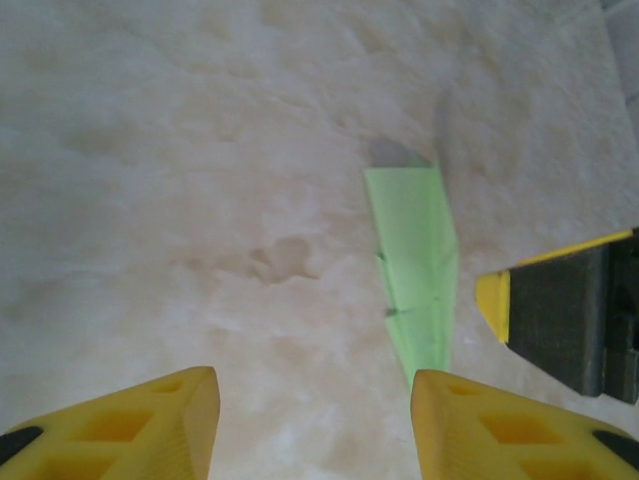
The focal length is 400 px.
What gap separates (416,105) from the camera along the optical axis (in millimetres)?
330

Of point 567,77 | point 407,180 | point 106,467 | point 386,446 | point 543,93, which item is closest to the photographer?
point 106,467

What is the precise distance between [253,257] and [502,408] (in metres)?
0.168

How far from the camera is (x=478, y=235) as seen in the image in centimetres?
33.6

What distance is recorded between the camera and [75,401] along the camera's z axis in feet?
0.544

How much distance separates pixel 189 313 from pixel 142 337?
24mm

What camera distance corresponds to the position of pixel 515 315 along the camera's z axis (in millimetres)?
176

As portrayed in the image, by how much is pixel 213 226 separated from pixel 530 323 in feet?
0.521

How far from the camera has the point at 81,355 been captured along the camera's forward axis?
6.70 inches

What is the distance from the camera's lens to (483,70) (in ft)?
1.306

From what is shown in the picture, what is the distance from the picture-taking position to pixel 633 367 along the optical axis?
0.148m

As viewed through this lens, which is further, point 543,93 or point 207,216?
point 543,93

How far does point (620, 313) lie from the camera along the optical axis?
151mm

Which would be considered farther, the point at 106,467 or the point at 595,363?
the point at 595,363

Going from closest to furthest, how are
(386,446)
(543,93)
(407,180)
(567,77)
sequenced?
1. (386,446)
2. (407,180)
3. (543,93)
4. (567,77)

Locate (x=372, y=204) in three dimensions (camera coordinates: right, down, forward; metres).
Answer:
(0.037, -0.025, 0.281)

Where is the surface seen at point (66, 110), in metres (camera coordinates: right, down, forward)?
(-0.121, -0.062, 0.188)

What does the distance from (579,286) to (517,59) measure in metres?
0.379

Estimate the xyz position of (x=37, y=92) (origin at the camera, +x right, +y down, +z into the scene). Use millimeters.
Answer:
(-131, -69, 183)

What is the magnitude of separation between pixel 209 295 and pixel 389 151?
0.172 meters

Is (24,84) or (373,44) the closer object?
(24,84)

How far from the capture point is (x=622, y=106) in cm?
58.5

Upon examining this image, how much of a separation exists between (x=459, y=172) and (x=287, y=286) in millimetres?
194
